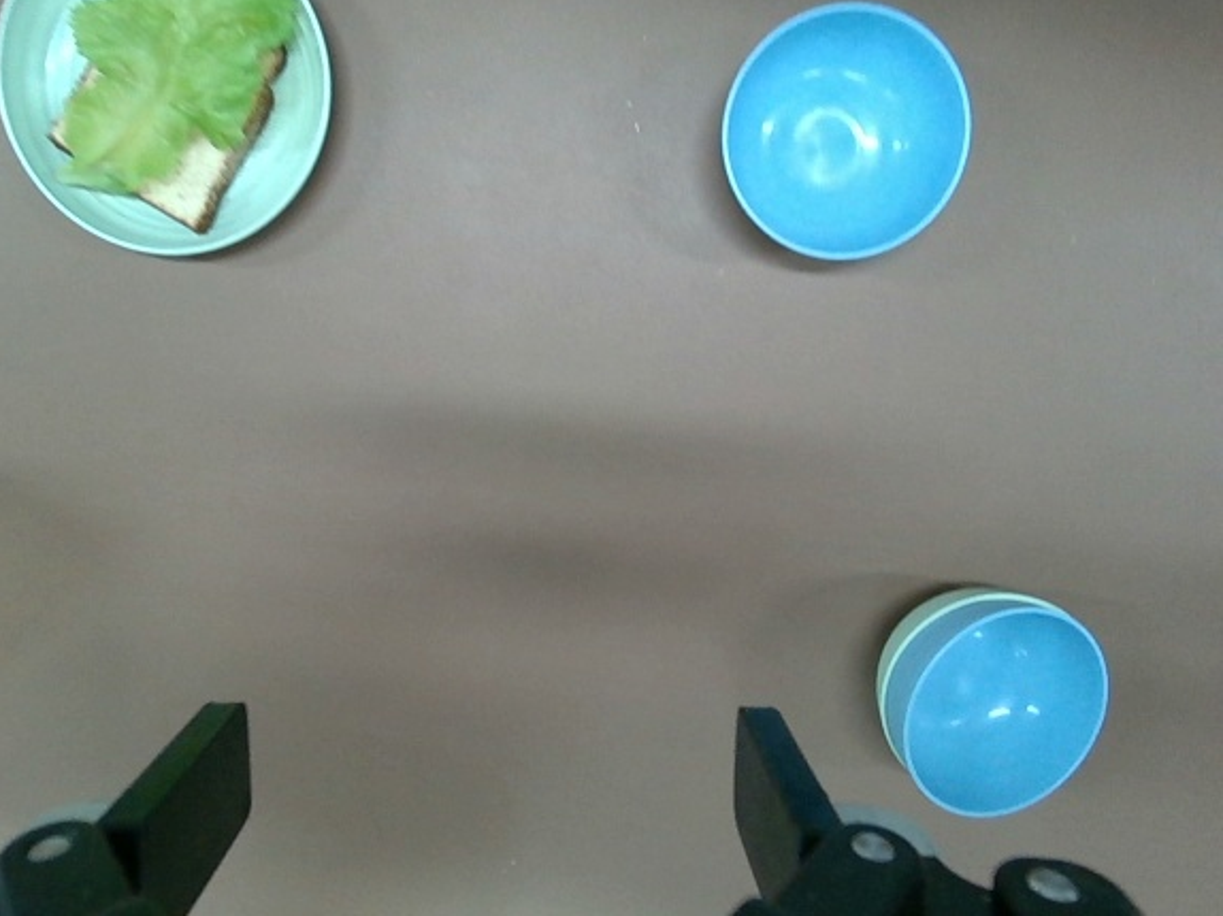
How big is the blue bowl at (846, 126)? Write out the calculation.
Actual size: about 13.8 cm
Opposite edges: (846, 3), (846, 258)
Apparent size = 258 - 3 = 255 px
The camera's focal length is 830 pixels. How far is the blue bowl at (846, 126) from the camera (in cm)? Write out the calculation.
Distance from the camera = focal length * actual size / apparent size = 830 * 13.8 / 255 = 44.9 cm
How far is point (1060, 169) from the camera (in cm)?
49.8
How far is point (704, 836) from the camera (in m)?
0.576
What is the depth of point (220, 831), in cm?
13.8
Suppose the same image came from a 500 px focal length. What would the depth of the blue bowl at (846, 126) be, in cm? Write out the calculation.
Distance from the camera = focal length * actual size / apparent size = 500 * 13.8 / 255 = 27.1 cm
